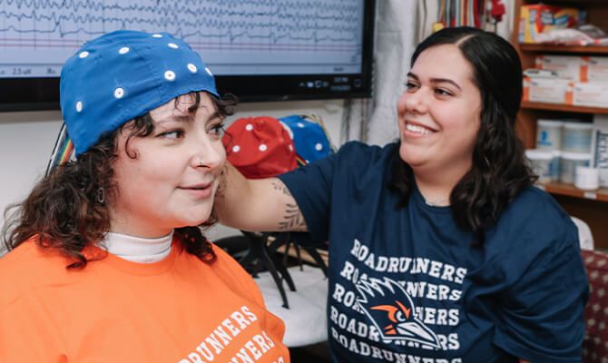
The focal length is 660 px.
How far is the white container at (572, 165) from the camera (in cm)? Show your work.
Edge pixels: (572, 152), (572, 184)
True size ≈ 14.2 cm
Size in the image = 184 - 152 = 32 px
Distance from the camera = focal length × true size / size in the image = 660 × 14.2 / 32 = 292.9 cm
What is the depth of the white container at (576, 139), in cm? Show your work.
Edge pixels: (561, 137), (592, 137)
True size ≈ 13.6 cm
Size in the image = 592 - 561 = 31 px
Distance from the camera = focal length × true size / size in the image = 660 × 13.6 / 31 = 289.5 cm
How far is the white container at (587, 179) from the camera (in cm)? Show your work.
Edge pixels: (574, 183), (599, 183)
True size ≈ 10.7 cm
Size in the image = 599 - 574 = 25 px
Distance from the camera = focal length × true size / size in the image = 660 × 10.7 / 25 = 282.5 cm
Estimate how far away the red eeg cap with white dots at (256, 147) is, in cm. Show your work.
Edge pixels: (224, 147), (294, 147)
True size ≈ 16.7 cm
Size in the image = 294 - 224 = 70 px
Distance from the camera = focal length × true size / size in the image = 660 × 16.7 / 70 = 157.5 cm
